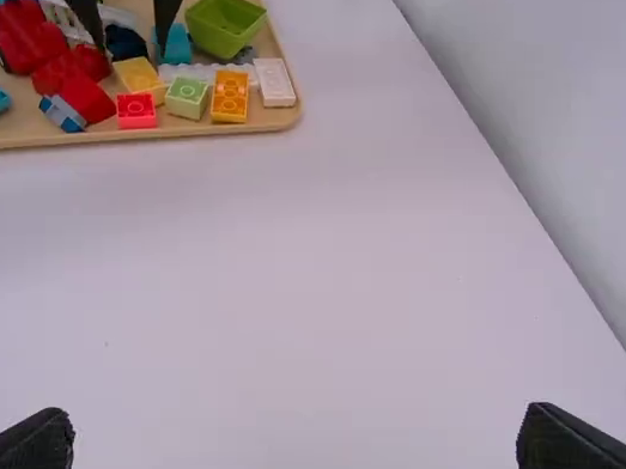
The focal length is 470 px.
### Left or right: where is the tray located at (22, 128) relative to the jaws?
Hmm, left.

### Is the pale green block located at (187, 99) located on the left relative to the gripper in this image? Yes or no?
yes

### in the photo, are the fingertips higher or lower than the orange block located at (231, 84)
In the photo, the fingertips appear lower than the orange block located at (231, 84).

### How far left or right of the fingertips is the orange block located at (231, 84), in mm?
Something like 64 mm left.

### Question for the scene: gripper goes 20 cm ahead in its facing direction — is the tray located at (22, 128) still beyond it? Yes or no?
yes

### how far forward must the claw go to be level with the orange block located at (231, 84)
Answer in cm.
40.8 cm or so.

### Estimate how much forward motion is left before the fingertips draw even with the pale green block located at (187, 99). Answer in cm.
About 37.9 cm along the axis.

